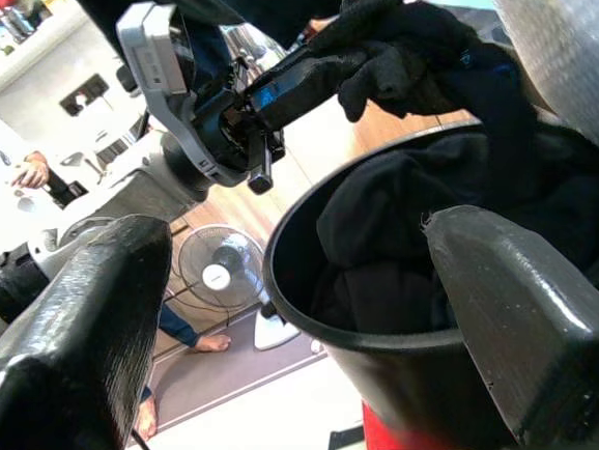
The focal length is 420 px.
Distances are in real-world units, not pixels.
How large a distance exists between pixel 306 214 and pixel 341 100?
22.3 cm

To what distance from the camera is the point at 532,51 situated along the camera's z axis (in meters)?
0.27

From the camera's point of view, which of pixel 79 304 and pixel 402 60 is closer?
pixel 79 304

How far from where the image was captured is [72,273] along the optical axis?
0.07 meters

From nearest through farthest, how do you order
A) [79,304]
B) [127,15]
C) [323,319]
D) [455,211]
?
[79,304]
[455,211]
[127,15]
[323,319]

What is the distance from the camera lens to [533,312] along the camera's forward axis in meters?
0.06

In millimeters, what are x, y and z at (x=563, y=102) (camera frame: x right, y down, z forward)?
(175, -82, 277)

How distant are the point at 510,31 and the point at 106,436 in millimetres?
324

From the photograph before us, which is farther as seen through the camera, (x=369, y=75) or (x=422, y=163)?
(x=422, y=163)

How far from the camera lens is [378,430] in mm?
467

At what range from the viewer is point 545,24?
233 millimetres

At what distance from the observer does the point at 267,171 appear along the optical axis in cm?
23.2

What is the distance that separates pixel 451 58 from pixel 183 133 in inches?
6.15

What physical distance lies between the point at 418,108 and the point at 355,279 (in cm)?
13.3

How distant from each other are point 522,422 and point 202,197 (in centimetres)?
23.8

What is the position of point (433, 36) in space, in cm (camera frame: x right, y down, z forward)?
(7.3, -10.3, 22.8)

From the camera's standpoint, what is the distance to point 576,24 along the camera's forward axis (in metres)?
0.21

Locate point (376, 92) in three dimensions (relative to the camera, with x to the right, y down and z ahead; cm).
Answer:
(4.2, -7.2, 22.6)

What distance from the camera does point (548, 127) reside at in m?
0.30

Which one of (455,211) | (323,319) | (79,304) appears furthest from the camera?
(323,319)

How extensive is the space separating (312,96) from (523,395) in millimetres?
196

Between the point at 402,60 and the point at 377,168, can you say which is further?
the point at 377,168

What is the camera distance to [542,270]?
0.07 m
